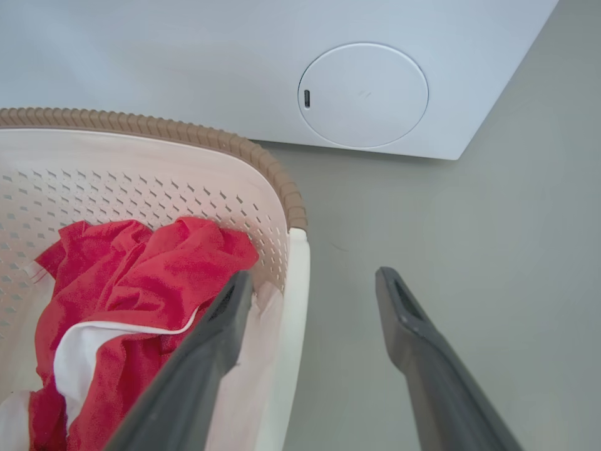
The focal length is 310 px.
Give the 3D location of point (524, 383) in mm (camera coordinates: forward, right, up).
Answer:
(242, 189, -133)

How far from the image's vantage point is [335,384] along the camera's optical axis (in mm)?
252

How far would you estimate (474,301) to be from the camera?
10.87 inches

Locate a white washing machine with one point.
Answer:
(158,57)

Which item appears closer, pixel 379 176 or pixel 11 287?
pixel 11 287

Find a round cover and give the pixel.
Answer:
[363,96]

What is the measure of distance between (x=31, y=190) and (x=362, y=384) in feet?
1.021

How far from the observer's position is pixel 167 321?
17.3 centimetres

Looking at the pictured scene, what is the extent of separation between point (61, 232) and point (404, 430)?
13.00 inches

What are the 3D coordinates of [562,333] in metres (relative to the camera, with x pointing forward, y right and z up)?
(0.257, 0.234, -0.096)

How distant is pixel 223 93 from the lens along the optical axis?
0.273 m

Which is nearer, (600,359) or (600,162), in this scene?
(600,359)

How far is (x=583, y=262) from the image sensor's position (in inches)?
11.18

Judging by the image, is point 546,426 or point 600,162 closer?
point 546,426

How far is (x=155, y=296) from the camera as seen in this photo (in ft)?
0.600

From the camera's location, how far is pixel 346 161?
360 mm

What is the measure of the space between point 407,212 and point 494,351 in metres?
0.152

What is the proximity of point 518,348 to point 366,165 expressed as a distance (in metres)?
0.233

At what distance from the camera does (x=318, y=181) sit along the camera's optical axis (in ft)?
1.140
